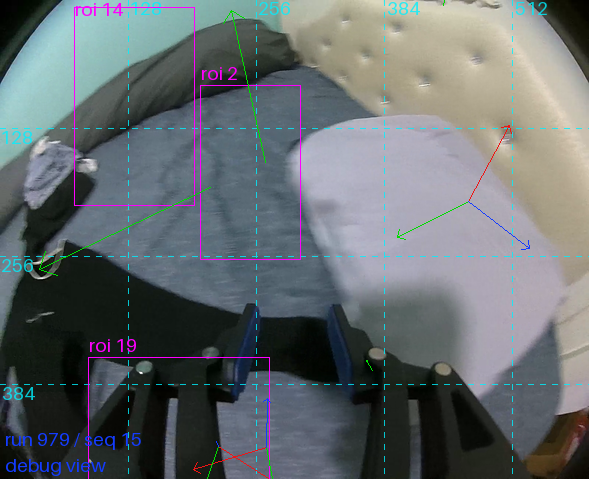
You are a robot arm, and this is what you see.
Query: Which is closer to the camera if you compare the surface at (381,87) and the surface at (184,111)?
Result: The surface at (381,87) is closest.
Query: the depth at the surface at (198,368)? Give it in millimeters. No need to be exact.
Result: Looks like 70 mm.
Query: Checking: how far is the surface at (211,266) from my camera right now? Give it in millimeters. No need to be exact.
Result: About 242 mm.
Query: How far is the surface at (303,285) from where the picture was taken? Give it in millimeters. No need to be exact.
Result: Maybe 228 mm.
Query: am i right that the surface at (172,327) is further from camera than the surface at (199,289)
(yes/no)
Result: no
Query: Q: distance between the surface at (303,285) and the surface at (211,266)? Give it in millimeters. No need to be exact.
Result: approx 105 mm
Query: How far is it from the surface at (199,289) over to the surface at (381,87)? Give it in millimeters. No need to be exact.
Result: About 501 mm, straight-line.
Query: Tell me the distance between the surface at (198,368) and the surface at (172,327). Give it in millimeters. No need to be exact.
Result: My estimate is 155 mm.
